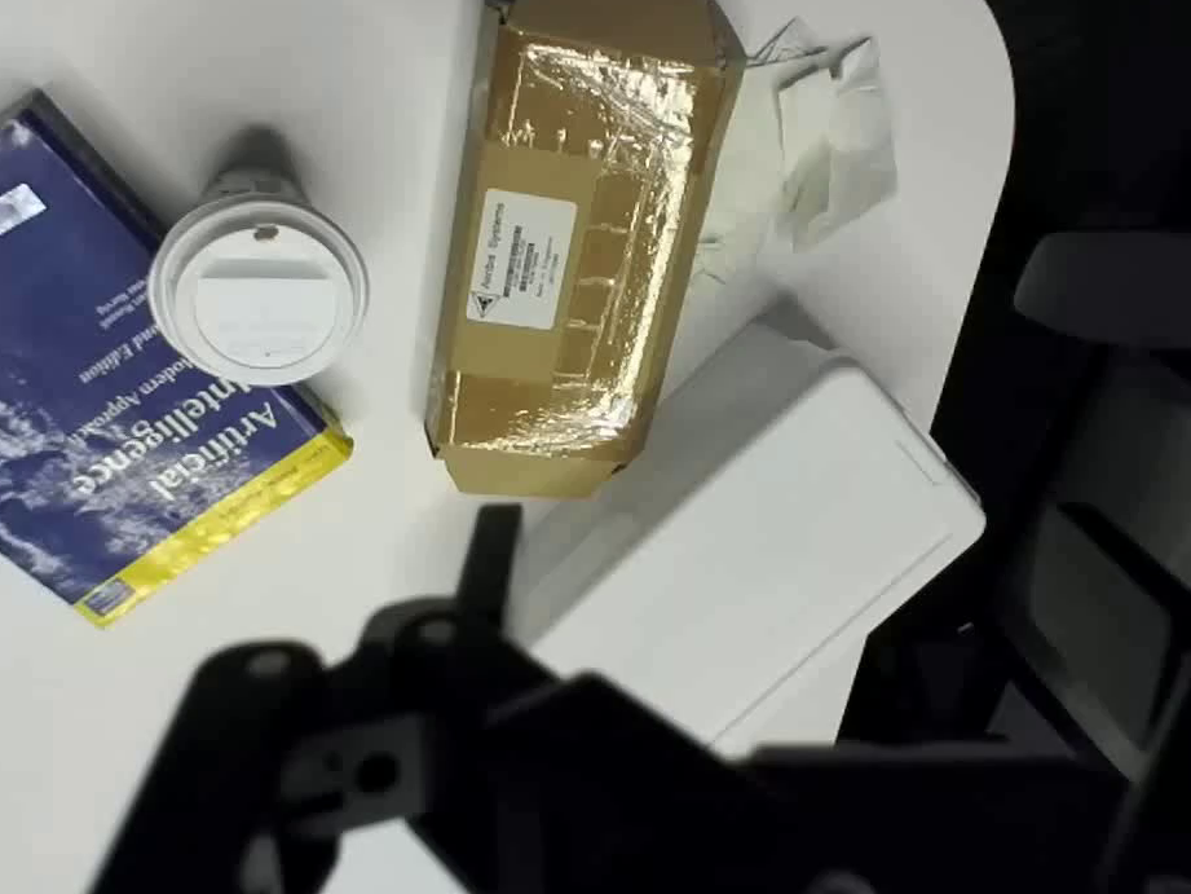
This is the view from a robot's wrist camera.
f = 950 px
How wide must the gripper open to fit around the cup at x=257, y=293?
Answer:
roughly 9.0 cm
Tell which is farther away: the cup at x=257, y=293 or the book at x=35, y=390.
Answer:
the book
Kindly provide the distance between the cup at x=257, y=293 and the book at x=35, y=390.
Answer:
roughly 16.7 cm
